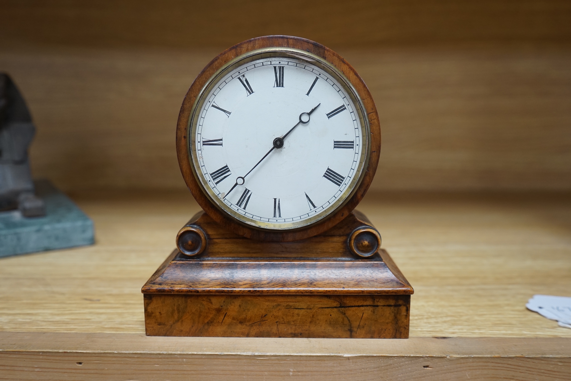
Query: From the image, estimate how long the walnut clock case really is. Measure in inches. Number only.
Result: 8.4
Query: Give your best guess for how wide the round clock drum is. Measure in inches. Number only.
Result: 5.7
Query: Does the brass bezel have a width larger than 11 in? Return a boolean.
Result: false
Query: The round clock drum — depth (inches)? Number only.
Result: 21.1
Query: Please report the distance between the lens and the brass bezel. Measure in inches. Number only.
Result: 20.8
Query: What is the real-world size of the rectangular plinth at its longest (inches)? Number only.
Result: 7.3
